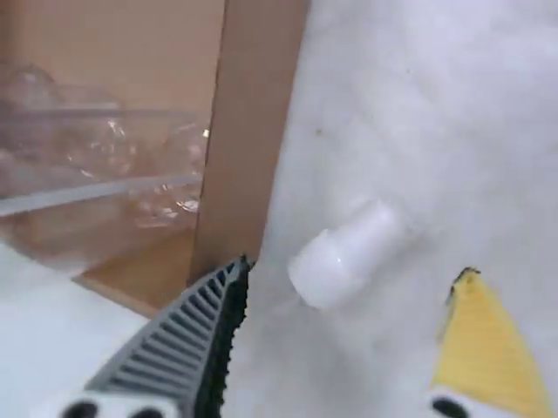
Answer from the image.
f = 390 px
Tell me how far into the scene the spot at pixel (263, 236) sits, measured from the camera. Answer: 15.5 cm.
distance from camera to the spot at pixel (345, 212)? Answer: 14.1 cm.
farther from camera: the spot at pixel (24, 367) than the spot at pixel (33, 55)? Answer: Yep.
How far back from the spot at pixel (413, 124) is the spot at pixel (82, 28) along the optical axis? Answer: 4.2 cm.
What is the distance between the spot at pixel (413, 124) and the spot at pixel (248, 365), measured point to point? Answer: 11.9 cm.
the depth at the spot at pixel (248, 365)? Answer: 17.1 cm.
Any idea how far the spot at pixel (24, 367) is from the spot at pixel (33, 55)? Answer: 18.0 cm.
